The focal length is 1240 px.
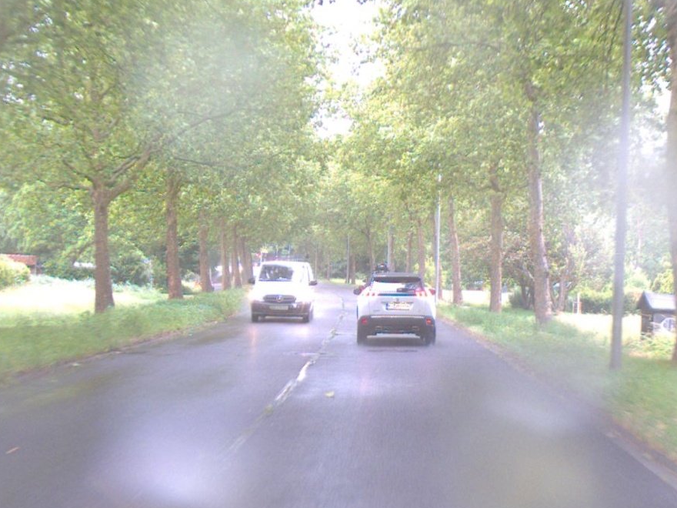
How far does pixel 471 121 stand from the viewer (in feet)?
132

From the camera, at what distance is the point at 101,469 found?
32.4 ft

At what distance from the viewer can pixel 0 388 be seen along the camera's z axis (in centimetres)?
1657

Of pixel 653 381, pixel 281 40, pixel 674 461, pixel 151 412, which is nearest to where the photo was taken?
pixel 674 461

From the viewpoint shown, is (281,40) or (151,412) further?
(281,40)

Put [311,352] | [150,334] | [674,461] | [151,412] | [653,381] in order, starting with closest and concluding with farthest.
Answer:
[674,461], [151,412], [653,381], [311,352], [150,334]

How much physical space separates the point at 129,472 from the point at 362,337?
17264 mm

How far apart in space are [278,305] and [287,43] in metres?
8.72

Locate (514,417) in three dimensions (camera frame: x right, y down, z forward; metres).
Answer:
(1.92, 1.70, 13.45)

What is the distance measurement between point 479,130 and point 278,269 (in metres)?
8.15

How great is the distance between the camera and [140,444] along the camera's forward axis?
11.3m

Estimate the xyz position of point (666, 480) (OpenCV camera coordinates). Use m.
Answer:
(2.50, 1.65, 9.31)

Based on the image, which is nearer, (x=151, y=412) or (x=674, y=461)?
(x=674, y=461)

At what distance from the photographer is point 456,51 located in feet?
122

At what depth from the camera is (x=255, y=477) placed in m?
9.35

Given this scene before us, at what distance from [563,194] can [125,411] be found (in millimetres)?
34280

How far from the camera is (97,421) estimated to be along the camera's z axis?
42.5ft

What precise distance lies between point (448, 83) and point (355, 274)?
12.8 m

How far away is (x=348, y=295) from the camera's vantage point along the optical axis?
26.8m

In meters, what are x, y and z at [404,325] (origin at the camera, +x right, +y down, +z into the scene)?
(1.42, 1.46, 26.73)

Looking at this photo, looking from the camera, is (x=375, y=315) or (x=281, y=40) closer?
(x=375, y=315)

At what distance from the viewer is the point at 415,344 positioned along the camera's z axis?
2756cm

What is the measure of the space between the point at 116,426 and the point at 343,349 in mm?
13669
